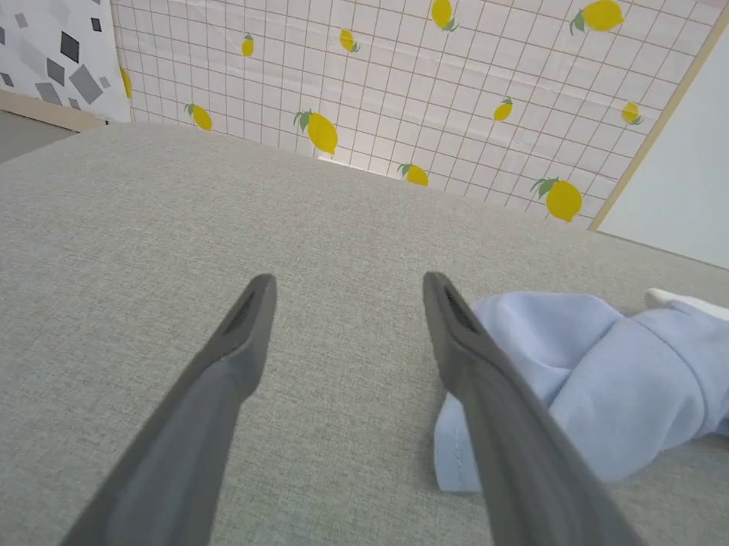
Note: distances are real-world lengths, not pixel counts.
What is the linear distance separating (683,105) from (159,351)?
115.4 cm

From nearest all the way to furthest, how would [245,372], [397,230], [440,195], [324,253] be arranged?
[245,372], [324,253], [397,230], [440,195]

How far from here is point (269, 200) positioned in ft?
1.021

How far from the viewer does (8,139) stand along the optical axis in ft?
3.152

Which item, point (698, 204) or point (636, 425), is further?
point (698, 204)

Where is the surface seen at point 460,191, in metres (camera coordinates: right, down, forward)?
(0.234, -0.202, 0.921)

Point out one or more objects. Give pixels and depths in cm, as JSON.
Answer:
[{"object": "sleeve", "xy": [579, 379], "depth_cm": 16.4}]

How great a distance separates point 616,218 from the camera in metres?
1.054

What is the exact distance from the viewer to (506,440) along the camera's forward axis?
64mm

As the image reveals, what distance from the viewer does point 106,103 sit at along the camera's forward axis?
38.40 inches

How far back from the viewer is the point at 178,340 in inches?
7.50

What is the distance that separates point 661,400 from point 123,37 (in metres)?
1.200

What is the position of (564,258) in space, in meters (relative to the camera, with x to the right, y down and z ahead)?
(0.177, -0.014, 0.341)

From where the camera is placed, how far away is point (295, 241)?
0.893 ft

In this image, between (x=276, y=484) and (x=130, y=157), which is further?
(x=130, y=157)

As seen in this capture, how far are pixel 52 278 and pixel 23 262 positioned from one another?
0.029m

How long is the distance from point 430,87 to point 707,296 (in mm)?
636

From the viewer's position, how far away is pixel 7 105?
3.472 feet
